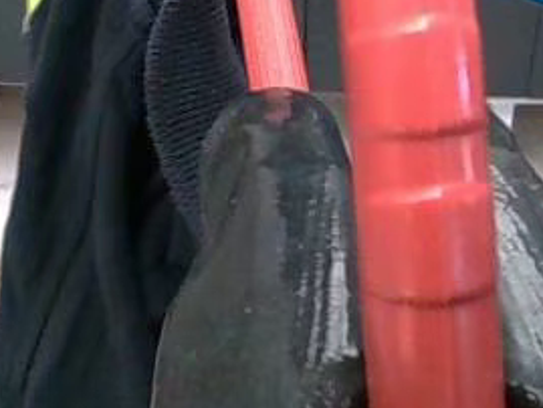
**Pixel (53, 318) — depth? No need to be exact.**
0.19 m

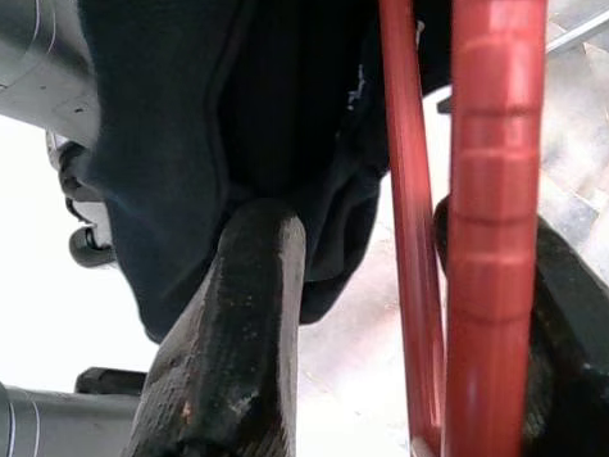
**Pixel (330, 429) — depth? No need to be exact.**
0.73 m

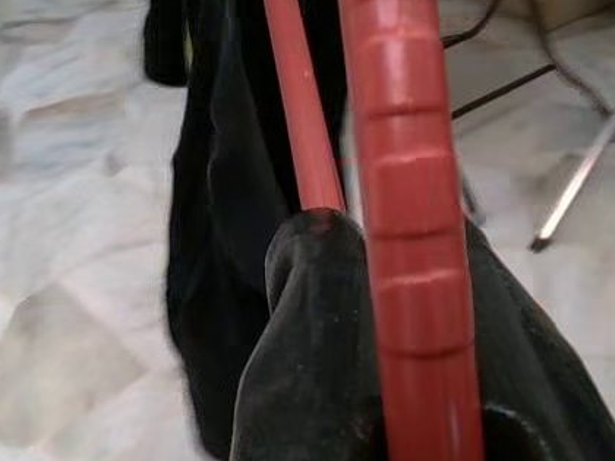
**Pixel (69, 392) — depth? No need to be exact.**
1.00 m

